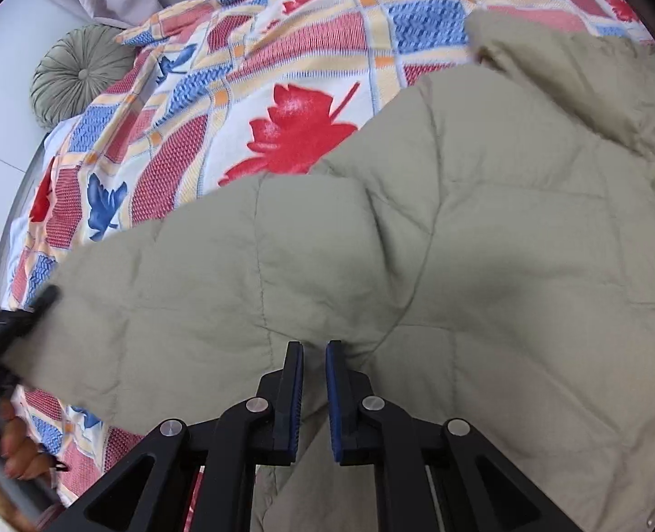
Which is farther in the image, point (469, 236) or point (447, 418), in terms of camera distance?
point (469, 236)

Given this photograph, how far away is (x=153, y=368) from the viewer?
0.511 ft

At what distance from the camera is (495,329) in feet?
0.353

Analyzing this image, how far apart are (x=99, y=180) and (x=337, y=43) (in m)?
0.378

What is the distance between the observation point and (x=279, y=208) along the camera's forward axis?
160mm

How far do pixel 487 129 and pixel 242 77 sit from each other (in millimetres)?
255

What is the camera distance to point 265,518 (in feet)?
0.360

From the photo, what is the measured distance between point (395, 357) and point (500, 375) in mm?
50

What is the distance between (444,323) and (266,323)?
8.6 centimetres

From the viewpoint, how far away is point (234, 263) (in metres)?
0.157

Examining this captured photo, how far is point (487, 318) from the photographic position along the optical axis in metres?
0.111

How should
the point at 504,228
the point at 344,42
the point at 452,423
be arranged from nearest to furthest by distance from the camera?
the point at 452,423 → the point at 504,228 → the point at 344,42

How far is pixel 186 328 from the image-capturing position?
6.15 inches

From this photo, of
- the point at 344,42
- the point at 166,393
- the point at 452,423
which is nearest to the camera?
the point at 452,423

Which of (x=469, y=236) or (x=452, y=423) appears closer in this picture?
(x=452, y=423)

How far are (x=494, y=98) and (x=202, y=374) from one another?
0.249m

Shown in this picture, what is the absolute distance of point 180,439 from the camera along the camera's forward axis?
0.058m

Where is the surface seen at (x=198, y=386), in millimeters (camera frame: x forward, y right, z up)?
(141, -75, -70)

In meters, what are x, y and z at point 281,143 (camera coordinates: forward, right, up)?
(0.219, -0.038, 0.104)

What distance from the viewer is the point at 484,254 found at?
11.5cm

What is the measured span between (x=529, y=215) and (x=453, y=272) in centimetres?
5.4

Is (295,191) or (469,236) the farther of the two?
(295,191)

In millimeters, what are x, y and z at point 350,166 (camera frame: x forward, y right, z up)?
(165, 14, 61)
